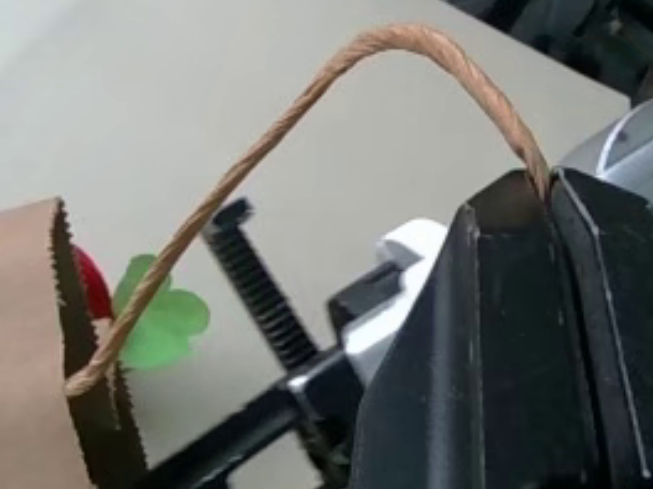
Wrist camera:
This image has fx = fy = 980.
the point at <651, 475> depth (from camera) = 5.9 cm
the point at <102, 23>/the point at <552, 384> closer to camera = The point at <552, 384>
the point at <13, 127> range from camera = 42.0 cm
